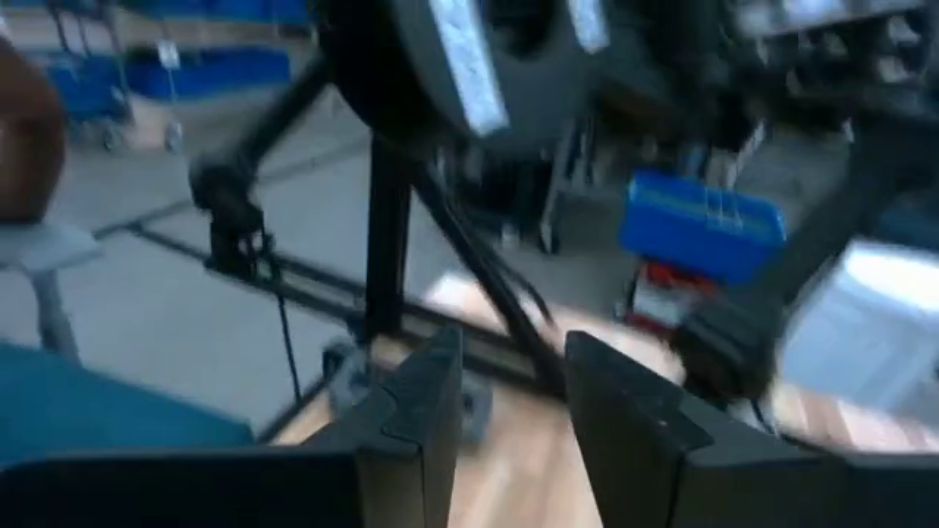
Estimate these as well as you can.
State the gripper-frame displacement from the fingertips to the spool at (442, 82).
Options: left: 1 inch; up: 2 inches; forward: 0 inches | left: 1 inch; down: 2 inches; forward: 0 inches
Answer:
left: 1 inch; up: 2 inches; forward: 0 inches
Which direction, left or right, aligns the end effector with the white label at (461, 38)?
Options: left | right
Answer:
left
Which direction, up or down in its own view, must the hand go to point right at the white label at (461, 38)?
Options: down | up
Answer:
up
